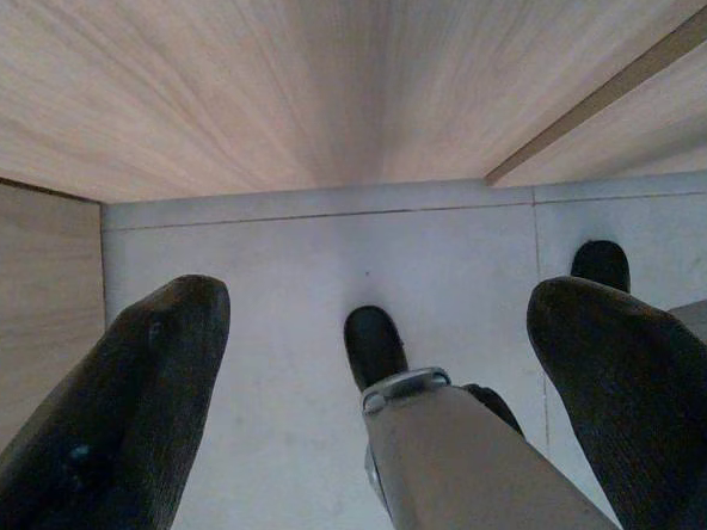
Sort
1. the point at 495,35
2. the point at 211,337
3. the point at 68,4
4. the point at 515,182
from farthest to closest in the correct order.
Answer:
1. the point at 515,182
2. the point at 495,35
3. the point at 68,4
4. the point at 211,337

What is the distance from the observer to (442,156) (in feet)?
1.49

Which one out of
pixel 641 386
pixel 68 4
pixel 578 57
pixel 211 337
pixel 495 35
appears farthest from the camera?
pixel 578 57

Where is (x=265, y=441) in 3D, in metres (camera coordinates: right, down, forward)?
(-0.117, 0.235, 0.647)

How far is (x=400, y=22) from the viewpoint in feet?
0.61

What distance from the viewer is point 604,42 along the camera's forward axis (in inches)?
8.52

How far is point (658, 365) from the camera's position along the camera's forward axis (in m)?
0.07

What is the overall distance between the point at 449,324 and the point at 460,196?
16.7 cm

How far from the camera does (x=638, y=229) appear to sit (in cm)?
62.6

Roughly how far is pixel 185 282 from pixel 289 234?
0.55m

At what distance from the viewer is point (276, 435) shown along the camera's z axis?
646mm

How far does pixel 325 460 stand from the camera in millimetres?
644

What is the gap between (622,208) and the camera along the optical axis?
626 millimetres

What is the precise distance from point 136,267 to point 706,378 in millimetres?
672

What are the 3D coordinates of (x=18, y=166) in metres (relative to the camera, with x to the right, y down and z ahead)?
(-0.274, -0.081, 0.390)

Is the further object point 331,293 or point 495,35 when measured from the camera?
point 331,293

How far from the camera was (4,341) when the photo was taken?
45.0 centimetres

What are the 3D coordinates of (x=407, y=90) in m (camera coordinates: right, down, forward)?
(0.030, -0.096, 0.264)

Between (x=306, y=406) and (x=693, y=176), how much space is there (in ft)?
1.91

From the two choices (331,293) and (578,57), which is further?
(331,293)

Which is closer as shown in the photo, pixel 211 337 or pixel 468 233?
pixel 211 337

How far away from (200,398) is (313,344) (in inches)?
22.26

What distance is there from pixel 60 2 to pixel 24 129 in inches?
6.63
